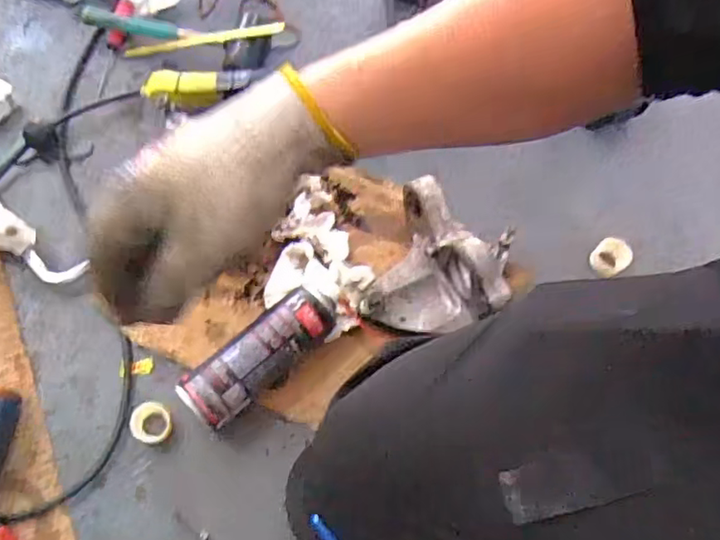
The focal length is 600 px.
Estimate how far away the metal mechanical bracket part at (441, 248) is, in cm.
68.6
